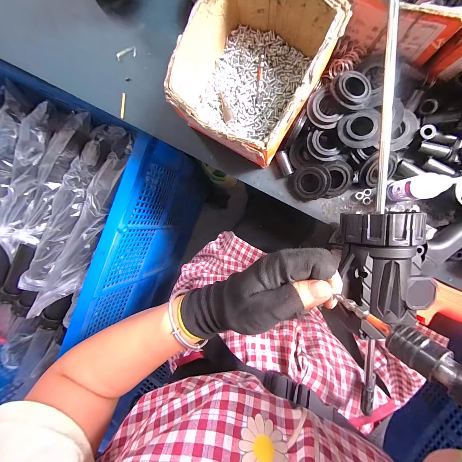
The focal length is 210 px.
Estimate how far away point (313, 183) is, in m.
0.258
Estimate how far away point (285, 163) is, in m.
0.270
